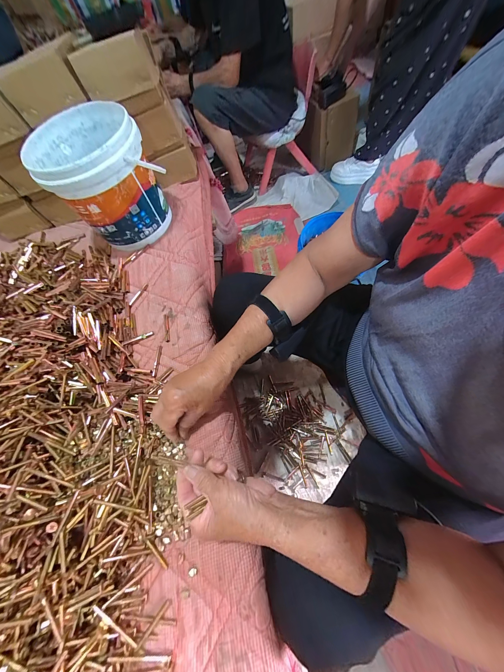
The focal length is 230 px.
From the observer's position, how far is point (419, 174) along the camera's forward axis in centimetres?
22.2

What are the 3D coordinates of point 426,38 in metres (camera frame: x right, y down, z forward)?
(0.594, -1.013, 0.789)

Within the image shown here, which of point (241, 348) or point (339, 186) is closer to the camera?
point (241, 348)

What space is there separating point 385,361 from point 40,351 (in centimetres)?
56.5

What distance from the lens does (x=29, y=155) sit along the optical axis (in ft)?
1.38

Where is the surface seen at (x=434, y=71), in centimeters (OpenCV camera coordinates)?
(68.2, -98.7, 86.6)

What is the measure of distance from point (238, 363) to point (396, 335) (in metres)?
0.22

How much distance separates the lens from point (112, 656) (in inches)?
10.31

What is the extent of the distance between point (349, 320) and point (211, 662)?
0.49 metres

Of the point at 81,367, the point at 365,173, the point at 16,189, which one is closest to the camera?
the point at 81,367

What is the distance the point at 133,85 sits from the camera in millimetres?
460

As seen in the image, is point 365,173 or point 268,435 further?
point 365,173

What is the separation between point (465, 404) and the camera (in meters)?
0.24

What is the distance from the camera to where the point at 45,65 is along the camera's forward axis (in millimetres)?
427

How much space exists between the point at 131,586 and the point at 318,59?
5.822 ft

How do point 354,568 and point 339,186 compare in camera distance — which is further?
point 339,186

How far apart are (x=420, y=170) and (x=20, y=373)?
60.7 centimetres

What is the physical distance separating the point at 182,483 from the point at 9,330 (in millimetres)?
442

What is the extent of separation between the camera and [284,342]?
40.4 centimetres

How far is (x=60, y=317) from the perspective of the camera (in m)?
0.45

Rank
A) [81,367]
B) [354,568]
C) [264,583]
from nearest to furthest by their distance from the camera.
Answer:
[354,568]
[264,583]
[81,367]

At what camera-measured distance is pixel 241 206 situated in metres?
1.28

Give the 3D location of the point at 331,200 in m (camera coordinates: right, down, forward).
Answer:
(0.409, -0.701, 1.199)
